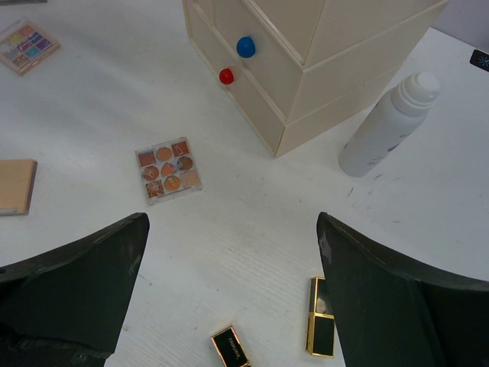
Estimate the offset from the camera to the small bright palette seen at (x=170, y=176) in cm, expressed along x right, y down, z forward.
(-8.9, -1.4, 36.1)
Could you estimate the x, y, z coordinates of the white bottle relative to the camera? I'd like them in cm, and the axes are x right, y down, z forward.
(13.5, -6.7, 25.6)
